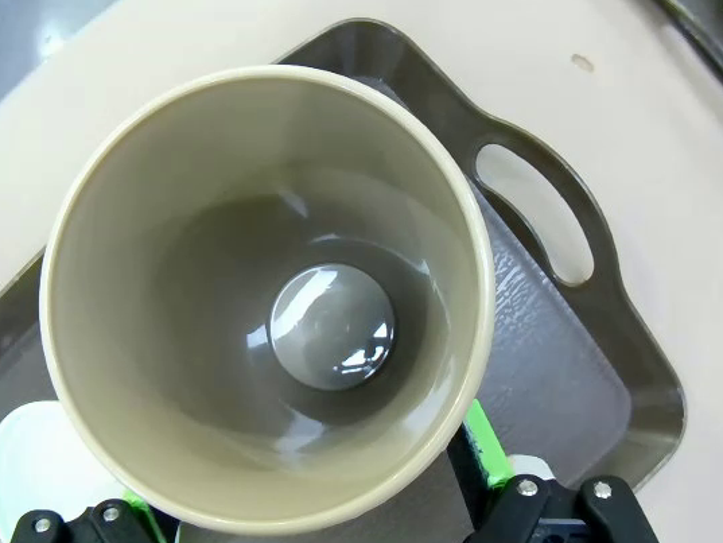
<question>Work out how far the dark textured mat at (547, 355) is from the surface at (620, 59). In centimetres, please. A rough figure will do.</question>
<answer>19 centimeters</answer>
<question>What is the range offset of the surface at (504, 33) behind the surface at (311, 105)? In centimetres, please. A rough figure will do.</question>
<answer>18 centimeters</answer>
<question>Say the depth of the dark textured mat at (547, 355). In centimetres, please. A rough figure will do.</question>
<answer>23 centimeters</answer>
